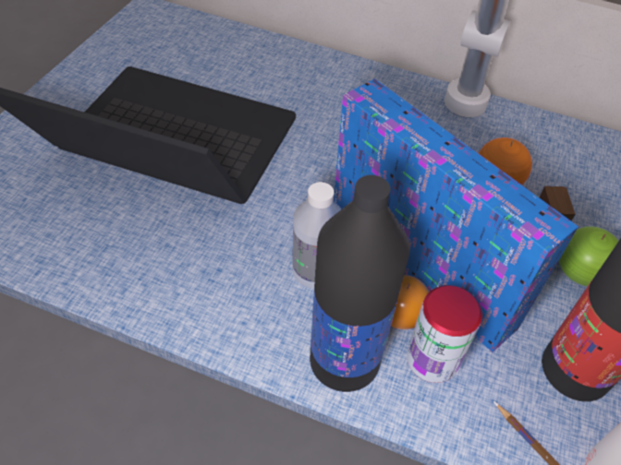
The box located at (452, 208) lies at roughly 69 centimeters from the camera.
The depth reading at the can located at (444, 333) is 65 centimeters.
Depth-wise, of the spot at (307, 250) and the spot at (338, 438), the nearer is the spot at (307, 250).
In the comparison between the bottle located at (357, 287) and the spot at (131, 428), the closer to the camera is the bottle located at (357, 287).
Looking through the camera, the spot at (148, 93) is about 105 centimeters away.
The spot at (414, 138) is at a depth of 70 centimeters.
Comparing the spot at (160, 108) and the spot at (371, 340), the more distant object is the spot at (160, 108).
